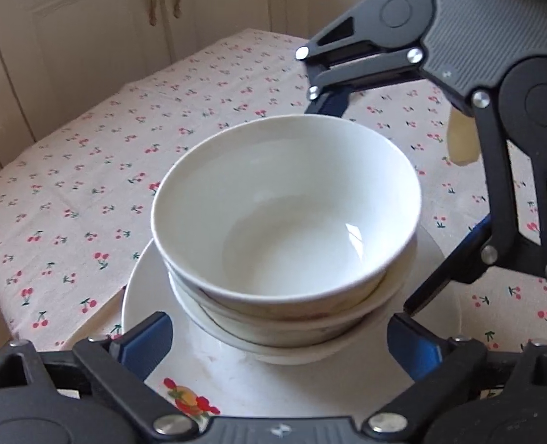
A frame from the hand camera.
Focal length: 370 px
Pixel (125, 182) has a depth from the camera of 0.328 m.
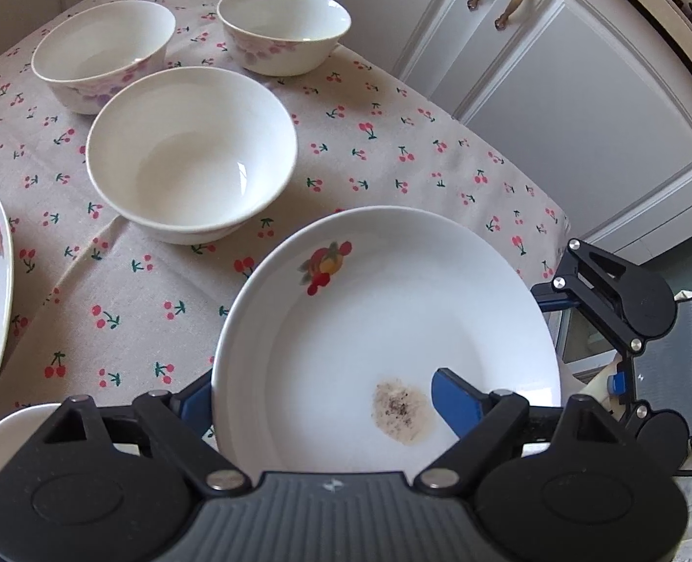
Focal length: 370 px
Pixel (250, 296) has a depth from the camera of 0.134 m.
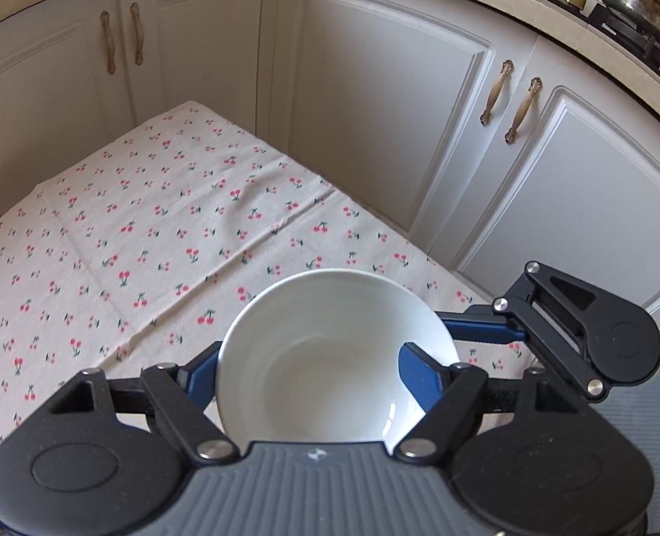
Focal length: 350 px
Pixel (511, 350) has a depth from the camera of 0.305 m.
